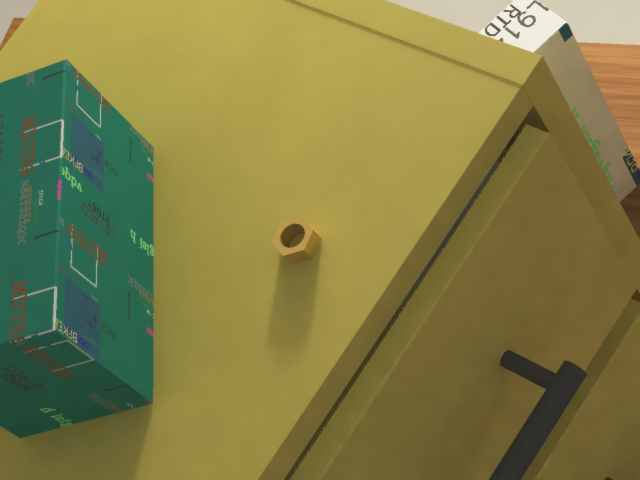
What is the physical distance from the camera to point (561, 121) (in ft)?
2.024

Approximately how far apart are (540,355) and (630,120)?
1.147ft

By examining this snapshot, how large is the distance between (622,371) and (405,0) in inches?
58.79

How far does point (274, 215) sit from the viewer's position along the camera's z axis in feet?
1.993

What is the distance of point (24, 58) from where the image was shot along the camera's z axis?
72.0 cm

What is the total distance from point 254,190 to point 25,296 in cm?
11.7

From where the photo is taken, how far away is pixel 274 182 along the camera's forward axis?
0.616 m

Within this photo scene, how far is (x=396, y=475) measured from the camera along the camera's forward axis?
1.972 ft

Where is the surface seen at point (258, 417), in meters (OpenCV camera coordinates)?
(-0.023, 0.068, 0.564)

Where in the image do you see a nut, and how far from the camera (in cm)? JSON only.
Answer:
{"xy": [290, 233], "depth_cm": 59.5}

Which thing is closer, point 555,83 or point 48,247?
point 48,247

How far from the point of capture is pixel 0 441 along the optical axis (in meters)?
0.612

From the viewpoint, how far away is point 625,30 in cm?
196.9

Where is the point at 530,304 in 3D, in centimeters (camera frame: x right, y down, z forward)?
(9.0, 2.8, 63.1)

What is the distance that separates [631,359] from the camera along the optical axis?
0.727 meters

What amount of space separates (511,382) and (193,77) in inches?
7.72

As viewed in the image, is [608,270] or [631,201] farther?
[631,201]

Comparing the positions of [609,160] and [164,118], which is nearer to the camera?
[164,118]
